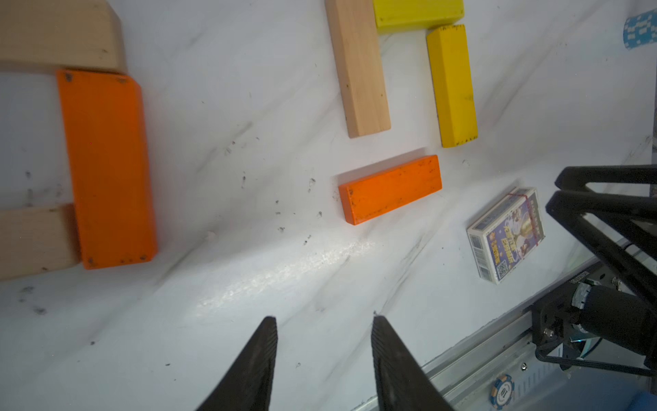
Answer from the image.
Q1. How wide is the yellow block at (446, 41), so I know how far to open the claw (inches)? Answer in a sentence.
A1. My estimate is 1.3 in.

